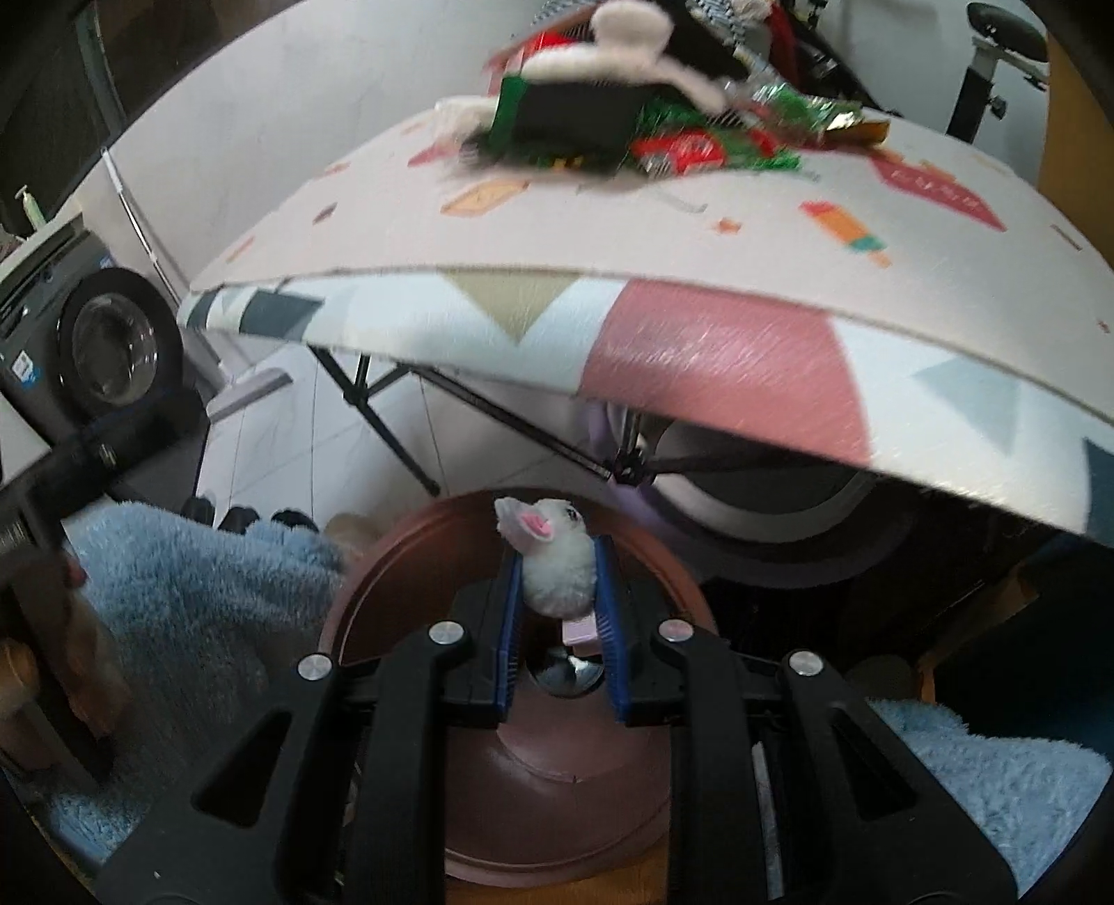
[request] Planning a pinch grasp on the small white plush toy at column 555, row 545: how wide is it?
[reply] I'd estimate 0.8 in.
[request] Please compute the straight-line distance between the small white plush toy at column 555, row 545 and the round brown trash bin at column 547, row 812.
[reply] 13.8 in
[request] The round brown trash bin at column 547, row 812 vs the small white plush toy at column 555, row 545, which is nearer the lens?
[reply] The small white plush toy sits closer.
